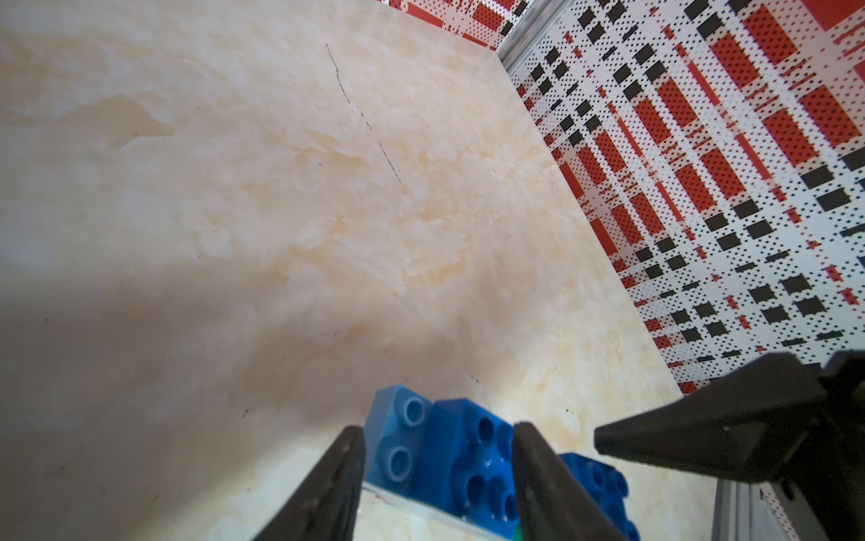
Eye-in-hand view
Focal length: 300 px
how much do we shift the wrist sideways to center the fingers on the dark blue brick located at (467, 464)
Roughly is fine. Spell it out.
One centimetre to the right
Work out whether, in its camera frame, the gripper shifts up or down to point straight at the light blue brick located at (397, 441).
Down
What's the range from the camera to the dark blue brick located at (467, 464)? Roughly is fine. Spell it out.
Ten centimetres
